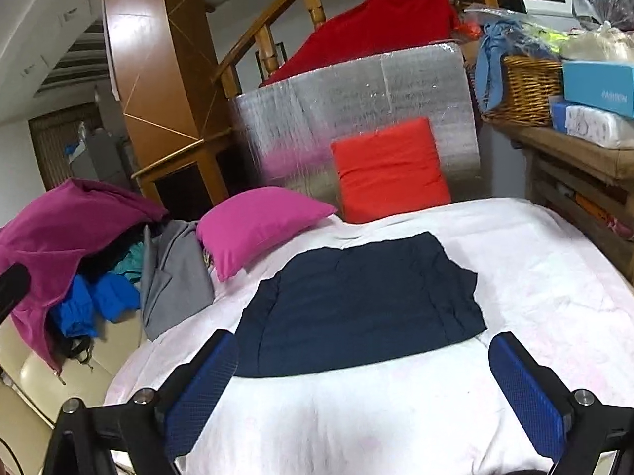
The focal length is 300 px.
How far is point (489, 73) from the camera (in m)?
0.703
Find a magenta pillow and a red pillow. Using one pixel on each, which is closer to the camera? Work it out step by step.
Magenta pillow: pixel (257, 223), depth ~ 81.7 cm
Red pillow: pixel (390, 169), depth ~ 110.4 cm
Compare the depths: 81.7 < 110.4
Closer: magenta pillow
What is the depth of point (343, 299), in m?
0.577
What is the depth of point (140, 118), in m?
0.951
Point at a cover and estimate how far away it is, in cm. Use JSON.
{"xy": [355, 428], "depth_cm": 39.4}
